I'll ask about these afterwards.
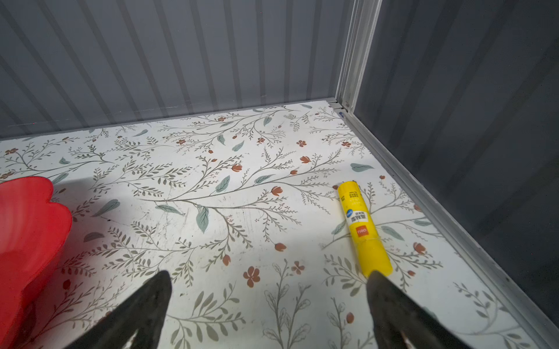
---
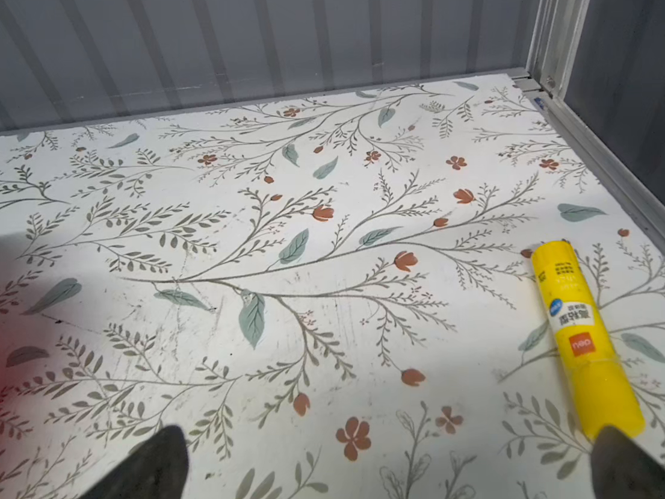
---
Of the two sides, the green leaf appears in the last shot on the right.
